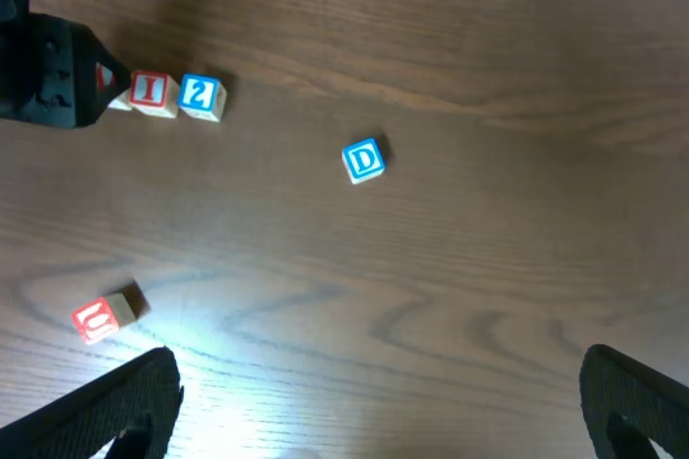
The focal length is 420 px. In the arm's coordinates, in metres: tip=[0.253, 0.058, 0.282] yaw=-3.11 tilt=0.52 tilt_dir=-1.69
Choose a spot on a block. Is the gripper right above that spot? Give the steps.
Block: pixel (203, 96)
Spot straight below the gripper: (347, 290)
Gap right in the image ≈ -0.126 m
Gap up in the image ≈ 0.166 m
Image right, in the arm's axes = (cos(yaw), sin(yaw)) = (cos(-3.11), sin(-3.11)) = (-1.000, -0.032)
Image up, in the arm's axes = (-sin(yaw), cos(yaw)) = (0.032, -1.000)
Move = gap right × image right + gap up × image up = -0.126 × (-1.000, -0.032) + 0.166 × (0.032, -1.000) = (0.131, -0.162) m
Goal = tip + move = (0.253, 0.058) + (0.131, -0.162) = (0.384, -0.104) m
Length of the move = √(0.131² + (-0.162)²) = 0.208 m
Lined up (within 0.02 m)? 0.208 ≥ 0.02, so no
